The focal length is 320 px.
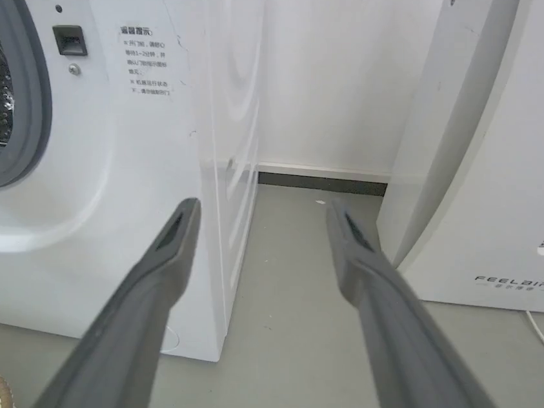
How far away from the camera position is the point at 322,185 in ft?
2.999

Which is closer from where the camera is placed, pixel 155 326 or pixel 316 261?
pixel 155 326

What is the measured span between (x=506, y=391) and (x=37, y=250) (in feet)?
2.337

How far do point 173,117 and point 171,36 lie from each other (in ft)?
0.190

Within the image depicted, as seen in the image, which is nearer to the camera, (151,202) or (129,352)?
(129,352)

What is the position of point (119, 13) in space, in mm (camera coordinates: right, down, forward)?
(-100, -125, 195)

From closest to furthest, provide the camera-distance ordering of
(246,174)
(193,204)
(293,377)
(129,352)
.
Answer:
(129,352) < (193,204) < (293,377) < (246,174)

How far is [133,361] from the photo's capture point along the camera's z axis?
6.3 centimetres

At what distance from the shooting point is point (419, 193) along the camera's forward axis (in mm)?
521

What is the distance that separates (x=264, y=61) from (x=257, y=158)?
0.231 meters

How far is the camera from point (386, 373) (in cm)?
6.8

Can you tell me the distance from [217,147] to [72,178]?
0.503 ft

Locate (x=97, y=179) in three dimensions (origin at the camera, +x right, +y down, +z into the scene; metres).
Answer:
(-0.175, -0.025, 0.307)

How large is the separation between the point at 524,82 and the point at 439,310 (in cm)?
43.8

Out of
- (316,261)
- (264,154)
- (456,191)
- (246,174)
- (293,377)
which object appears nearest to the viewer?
(456,191)

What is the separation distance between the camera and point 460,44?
40.6 centimetres

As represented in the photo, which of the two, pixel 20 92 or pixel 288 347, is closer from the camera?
pixel 20 92

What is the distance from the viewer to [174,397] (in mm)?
476

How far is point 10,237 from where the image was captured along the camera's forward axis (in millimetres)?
376

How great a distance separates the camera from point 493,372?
538 millimetres

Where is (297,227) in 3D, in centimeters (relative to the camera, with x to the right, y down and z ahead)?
(6.2, 5.8, 80.2)

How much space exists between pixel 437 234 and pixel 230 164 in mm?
339

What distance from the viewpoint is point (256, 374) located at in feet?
1.690
